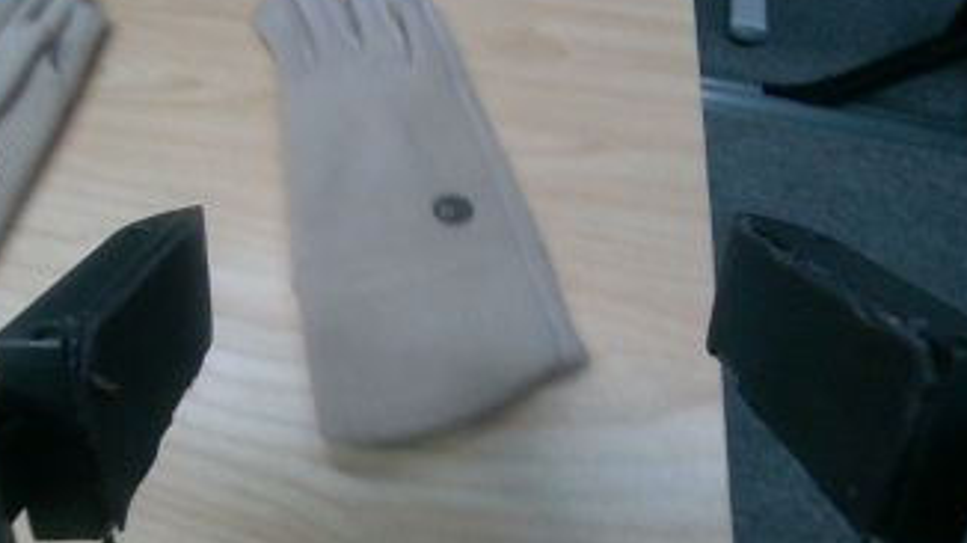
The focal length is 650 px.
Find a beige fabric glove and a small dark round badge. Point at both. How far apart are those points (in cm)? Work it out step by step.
Beige fabric glove: pixel (434, 313), depth ≈ 20.7 cm
Small dark round badge: pixel (452, 209), depth ≈ 23.3 cm
Offset across the image ≈ 3.4 cm
Depth offset = 23.3 - 20.7 = 2.6 cm
Distance = sqrt(offset across the image^2 + depth offset^2) = sqrt(3.4^2 + 2.6^2) = 4.3 cm
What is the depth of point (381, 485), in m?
0.184
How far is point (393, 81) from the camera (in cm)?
27.1
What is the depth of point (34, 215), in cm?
25.0
